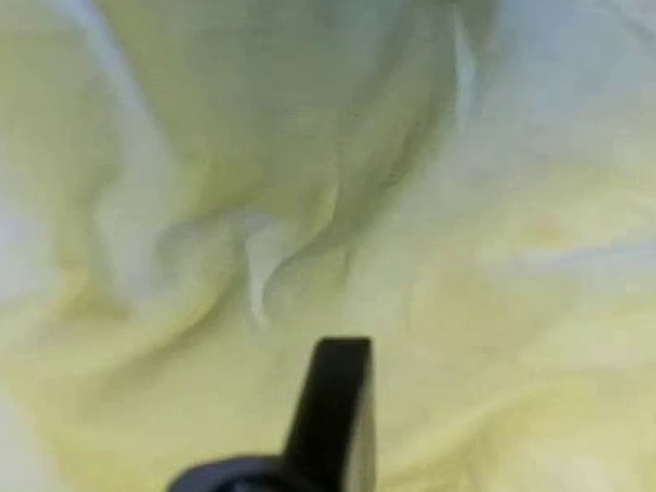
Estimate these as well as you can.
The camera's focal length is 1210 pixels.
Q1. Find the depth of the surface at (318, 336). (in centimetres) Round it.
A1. 47 cm

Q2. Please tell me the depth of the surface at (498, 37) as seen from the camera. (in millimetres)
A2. 437 mm

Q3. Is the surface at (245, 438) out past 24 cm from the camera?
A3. yes

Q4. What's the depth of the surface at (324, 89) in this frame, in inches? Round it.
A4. 18 in

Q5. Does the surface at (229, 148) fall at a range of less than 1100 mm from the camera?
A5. yes

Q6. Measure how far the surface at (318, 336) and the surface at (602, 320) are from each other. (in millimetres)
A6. 111 mm

